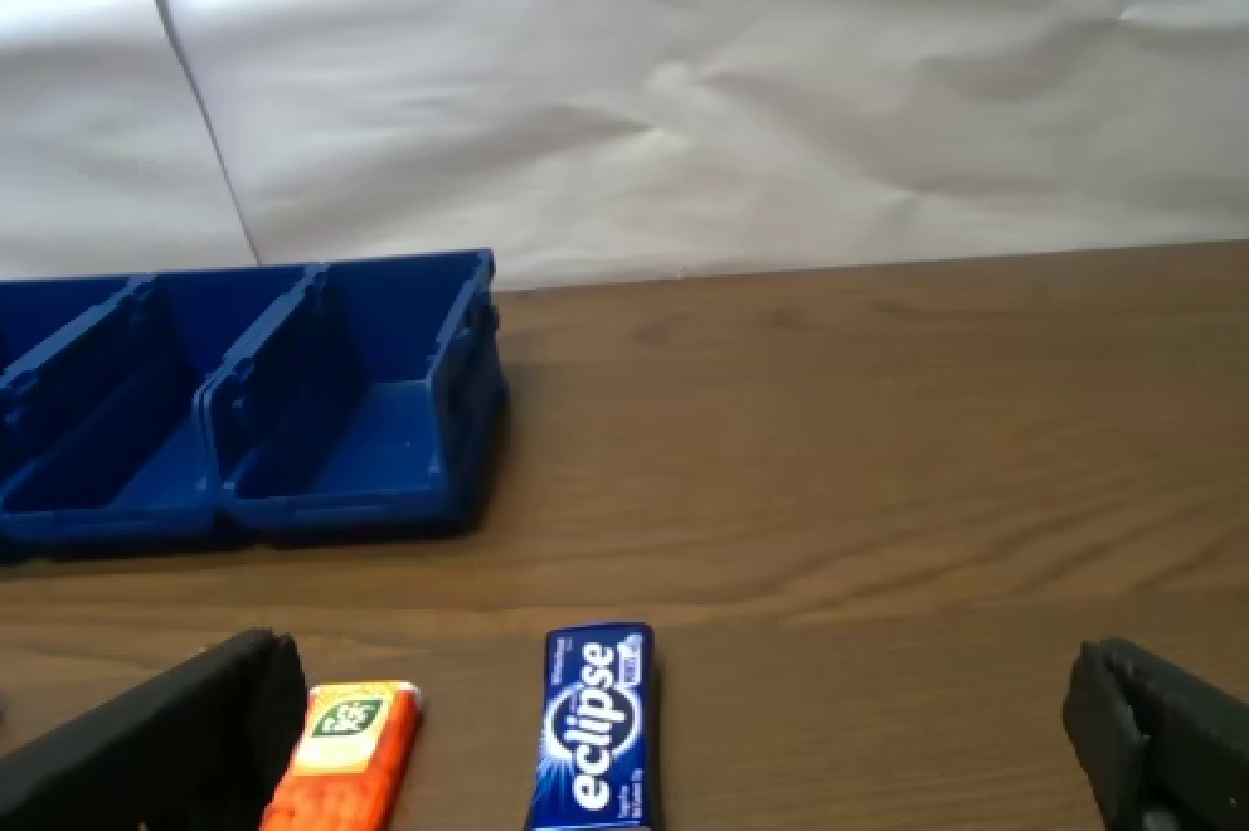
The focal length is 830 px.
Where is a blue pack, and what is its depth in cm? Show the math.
Location: (600, 716)
Edge pixels: (542, 726), (655, 726)
Size in the image = 655 − 542 = 113 px
True size ≈ 3.6 cm
Distance from the camera = focal length × true size / size in the image = 830 × 3.6 / 113 = 26.4 cm
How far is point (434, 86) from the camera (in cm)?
53.2
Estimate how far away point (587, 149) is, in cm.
56.2
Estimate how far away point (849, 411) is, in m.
0.456
